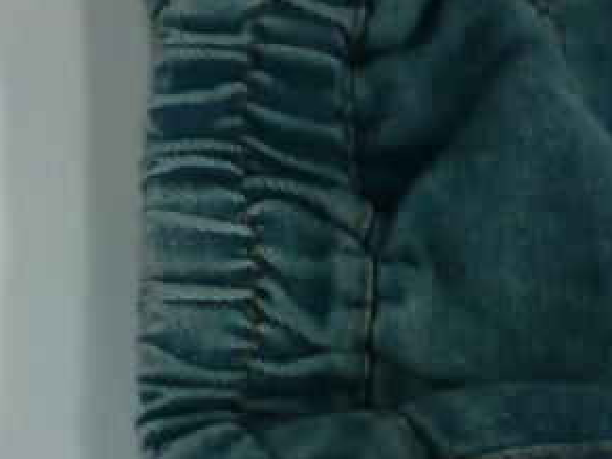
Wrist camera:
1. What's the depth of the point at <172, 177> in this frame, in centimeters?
22.8 centimeters
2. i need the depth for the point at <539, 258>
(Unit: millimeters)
257 millimeters
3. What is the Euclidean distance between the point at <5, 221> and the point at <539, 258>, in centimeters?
10.5 centimeters
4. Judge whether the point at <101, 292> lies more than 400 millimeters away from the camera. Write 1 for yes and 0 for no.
0
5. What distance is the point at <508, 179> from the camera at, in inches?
10.1 inches
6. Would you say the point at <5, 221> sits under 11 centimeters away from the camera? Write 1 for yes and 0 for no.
0
